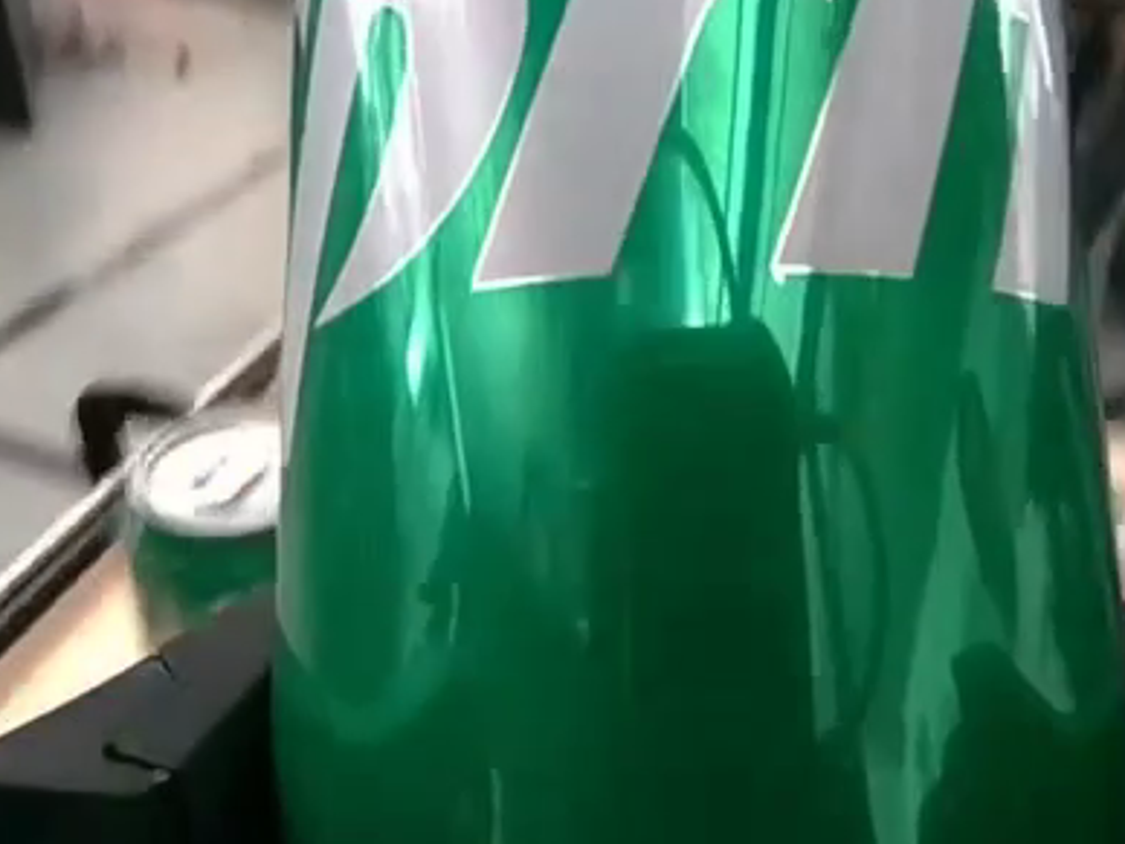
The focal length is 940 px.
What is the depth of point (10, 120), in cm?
317.0
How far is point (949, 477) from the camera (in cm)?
6.1
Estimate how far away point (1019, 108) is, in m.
0.068
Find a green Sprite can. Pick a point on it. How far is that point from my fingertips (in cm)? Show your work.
Where the fingertips would meet: at (658, 581), depth ≈ 11.0 cm
Green Sprite can: at (703, 668), depth ≈ 5.7 cm
Ahead = object depth - fingertip depth = 5.7 - 11.0 = -5.3 cm
Right of the fingertips ≈ -0.2 cm
Down from the fingertips ≈ -0.4 cm
Straight-line distance = √(ahead² + right² + down²) = √((-5.3)² + (-0.2)² + (-0.4)²) = 5.3 cm
